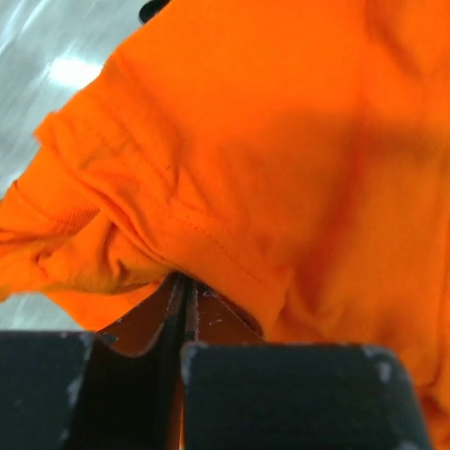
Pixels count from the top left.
> what's the forward distance to the orange cloth @ (x=297, y=154) from the fingertips along the gripper's axis
(Unit: centimeters) Reply in plain English.
Measured along the approach axis, the fingertips are short of the orange cloth @ (x=297, y=154) by 2.2 centimeters.
> how far is the orange cloth @ (x=297, y=154) off the gripper centerline, left or right (centimeters)? Reply in plain English.
Taken left-right from the claw, the orange cloth @ (x=297, y=154) is located 3.9 centimeters right.
